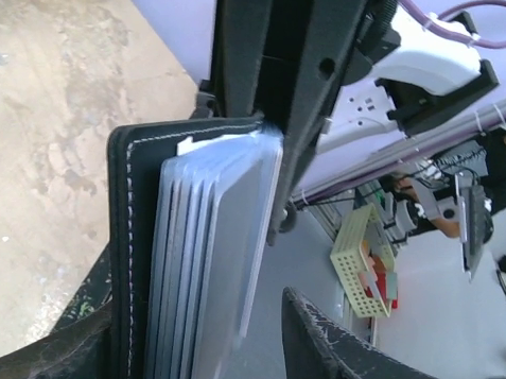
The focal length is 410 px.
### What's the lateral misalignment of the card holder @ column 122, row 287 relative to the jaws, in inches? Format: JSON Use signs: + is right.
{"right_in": -0.6}

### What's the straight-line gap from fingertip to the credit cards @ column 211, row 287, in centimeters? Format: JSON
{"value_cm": 5.3}

